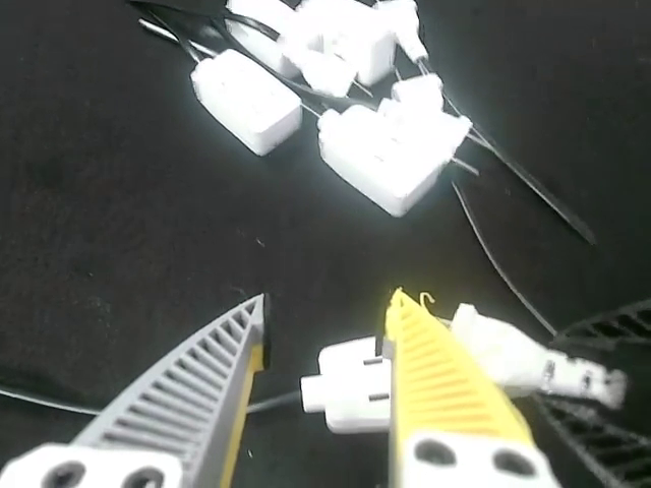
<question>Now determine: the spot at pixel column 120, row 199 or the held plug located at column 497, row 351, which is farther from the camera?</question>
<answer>the spot at pixel column 120, row 199</answer>
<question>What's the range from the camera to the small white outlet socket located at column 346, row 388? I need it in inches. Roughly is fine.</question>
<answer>6 in</answer>
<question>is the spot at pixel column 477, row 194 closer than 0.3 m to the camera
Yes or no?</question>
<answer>yes</answer>
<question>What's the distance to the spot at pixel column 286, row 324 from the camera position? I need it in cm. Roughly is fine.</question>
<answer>18 cm</answer>
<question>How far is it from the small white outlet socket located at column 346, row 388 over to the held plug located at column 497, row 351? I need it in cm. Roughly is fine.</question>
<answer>6 cm</answer>
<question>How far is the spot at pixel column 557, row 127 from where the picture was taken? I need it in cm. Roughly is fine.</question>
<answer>23 cm</answer>
